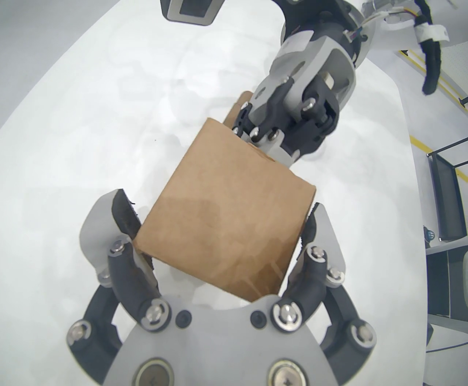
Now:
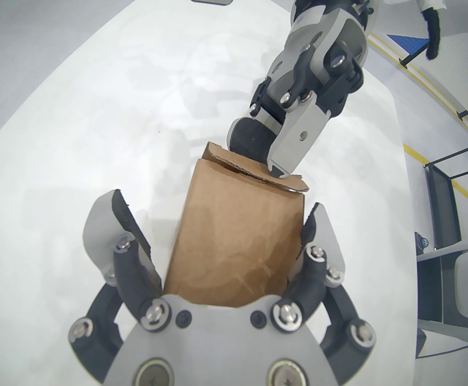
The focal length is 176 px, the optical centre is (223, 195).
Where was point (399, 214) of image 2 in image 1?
[408, 212]
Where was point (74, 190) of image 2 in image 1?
[68, 209]
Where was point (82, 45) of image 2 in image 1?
[69, 50]
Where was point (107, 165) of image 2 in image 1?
[101, 180]
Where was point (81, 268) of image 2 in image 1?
[80, 293]
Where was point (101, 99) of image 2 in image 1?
[91, 108]
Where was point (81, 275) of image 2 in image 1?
[81, 300]
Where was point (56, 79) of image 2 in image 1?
[42, 89]
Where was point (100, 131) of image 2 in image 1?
[92, 143]
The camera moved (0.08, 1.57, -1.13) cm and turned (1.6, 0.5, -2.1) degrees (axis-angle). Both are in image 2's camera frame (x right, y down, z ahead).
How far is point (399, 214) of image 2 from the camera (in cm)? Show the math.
Same point in image 1: (408, 212)
Lens distortion: too large to triangulate
Depth ≈ 29.6 cm
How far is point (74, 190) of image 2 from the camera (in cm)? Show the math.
Same point in image 1: (68, 209)
Lens distortion: too large to triangulate
Depth ≈ 15.1 cm
